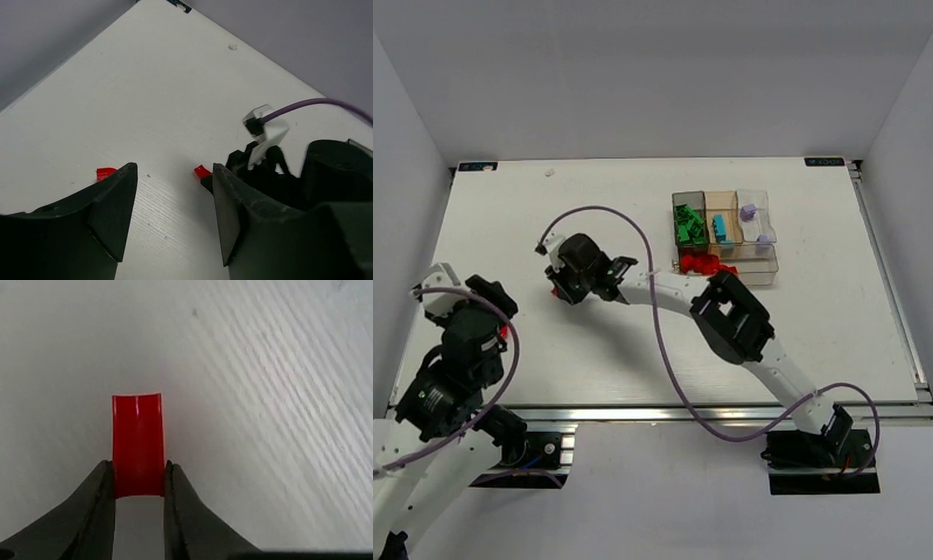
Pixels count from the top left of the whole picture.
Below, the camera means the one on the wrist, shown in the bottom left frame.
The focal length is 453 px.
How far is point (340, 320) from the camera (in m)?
0.156
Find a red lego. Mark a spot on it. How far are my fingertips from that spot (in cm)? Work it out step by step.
Where the fingertips would meet: pixel (141, 474), depth: about 14.9 cm
Red lego: pixel (140, 434), depth: about 14.6 cm
Ahead = object depth - fingertip depth = 14.6 - 14.9 = -0.3 cm
Right of the fingertips: about 0.0 cm
Down from the fingertips: about -1.3 cm
Total distance = sqrt(ahead^2 + right^2 + down^2) = sqrt((-0.3)^2 + 0.0^2 + (-1.3)^2) = 1.3 cm
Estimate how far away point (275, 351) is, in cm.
15.9
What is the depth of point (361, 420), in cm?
15.6
